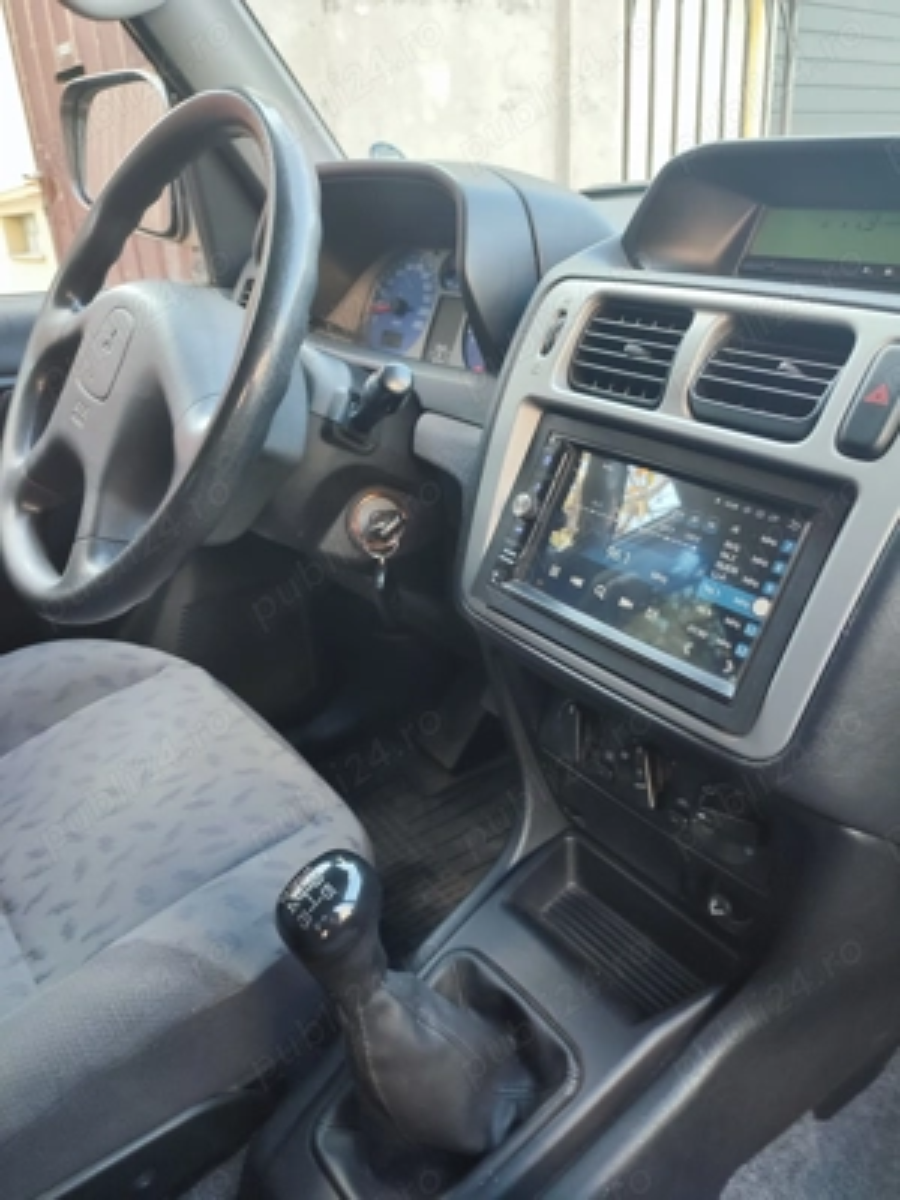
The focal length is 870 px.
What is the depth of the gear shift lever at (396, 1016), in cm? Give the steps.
Endpoints: (285, 886), (497, 1146)
Actual span ≈ 18.8 cm
Span in the image = √((497 - 285)² + (1146 - 886)²) = 335 px
Depth = focal length × actual span / span in the image = 870 × 18.8 / 335 = 48.8 cm
